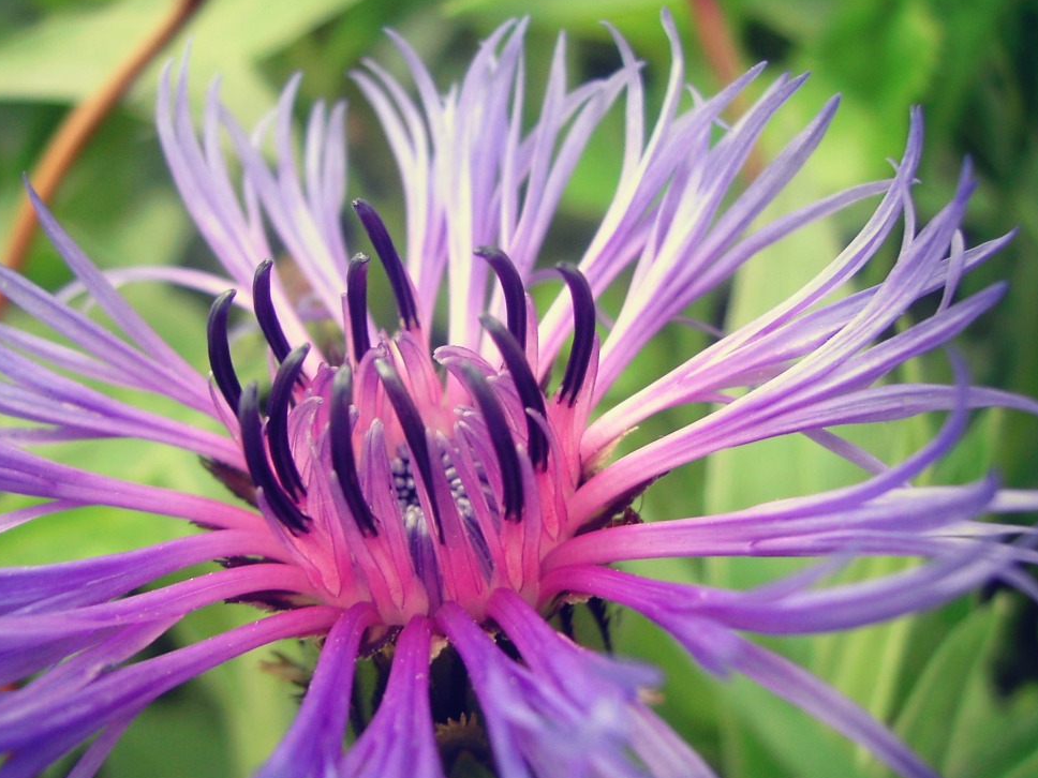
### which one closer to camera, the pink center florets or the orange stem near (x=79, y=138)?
The pink center florets

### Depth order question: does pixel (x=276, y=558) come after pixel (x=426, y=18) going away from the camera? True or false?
False

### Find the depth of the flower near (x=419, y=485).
7 cm

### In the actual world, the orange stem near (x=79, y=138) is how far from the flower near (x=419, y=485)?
4 cm

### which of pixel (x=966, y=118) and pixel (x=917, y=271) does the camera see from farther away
Pixel (x=966, y=118)

